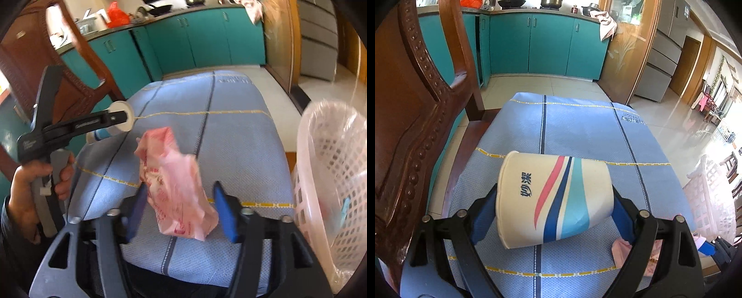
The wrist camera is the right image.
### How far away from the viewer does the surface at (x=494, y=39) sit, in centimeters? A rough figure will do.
Approximately 101 cm.

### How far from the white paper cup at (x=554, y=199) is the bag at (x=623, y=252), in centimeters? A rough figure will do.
The distance is about 12 cm.

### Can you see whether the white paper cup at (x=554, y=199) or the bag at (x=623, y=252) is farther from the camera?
The bag is farther.

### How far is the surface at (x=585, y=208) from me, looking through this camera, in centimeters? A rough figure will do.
The depth is 9 cm.

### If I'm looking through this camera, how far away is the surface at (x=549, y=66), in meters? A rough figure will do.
The depth is 1.36 m.

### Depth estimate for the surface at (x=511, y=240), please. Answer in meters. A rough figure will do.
The surface at (x=511, y=240) sits about 0.08 m away.

